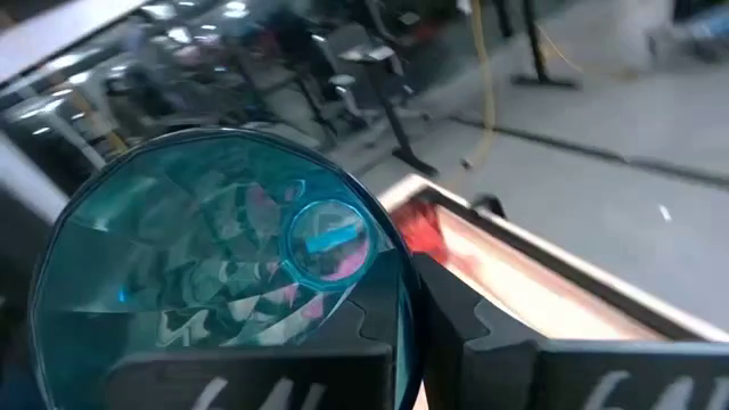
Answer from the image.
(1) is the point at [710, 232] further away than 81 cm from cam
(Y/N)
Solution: Y
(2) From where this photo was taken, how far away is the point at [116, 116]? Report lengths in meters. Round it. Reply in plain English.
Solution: Relative to the camera, the point at [116, 116] sits at a depth of 3.42 m.
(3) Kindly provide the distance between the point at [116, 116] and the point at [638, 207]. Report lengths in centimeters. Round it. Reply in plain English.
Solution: The segment joining the point at [116, 116] and the point at [638, 207] has a length of 411 cm.
